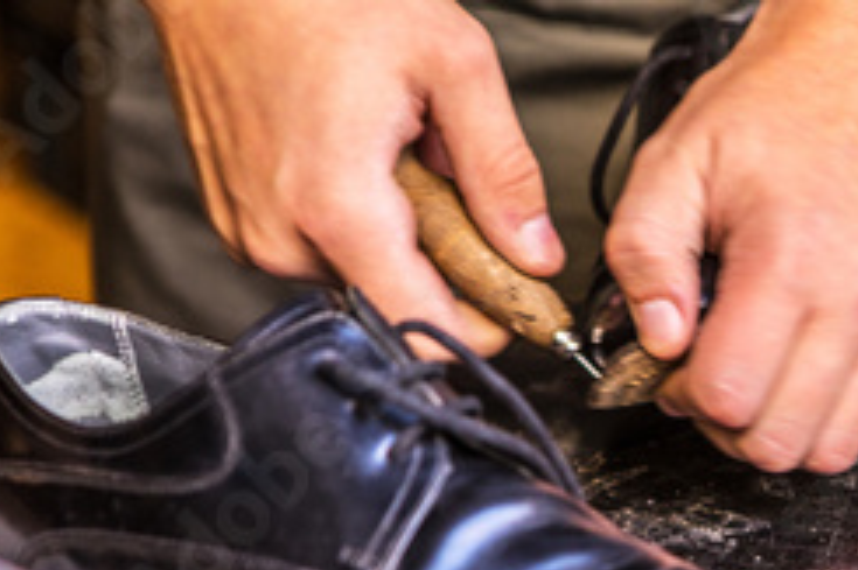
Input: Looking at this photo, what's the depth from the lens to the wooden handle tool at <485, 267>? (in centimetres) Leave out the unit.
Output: 106.9
